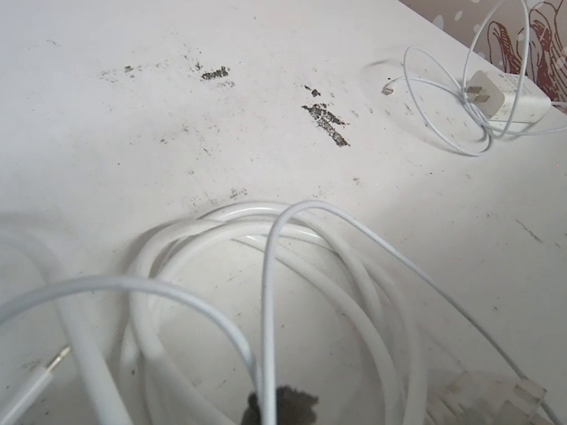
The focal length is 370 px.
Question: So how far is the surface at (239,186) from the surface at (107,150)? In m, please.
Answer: Just about 0.078 m.

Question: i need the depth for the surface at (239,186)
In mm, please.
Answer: It's about 220 mm away.

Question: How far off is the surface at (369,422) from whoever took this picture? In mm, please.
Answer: It's 160 mm away.

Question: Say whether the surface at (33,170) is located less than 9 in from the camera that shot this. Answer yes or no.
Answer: Yes.

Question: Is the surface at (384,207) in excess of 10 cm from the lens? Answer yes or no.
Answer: Yes.

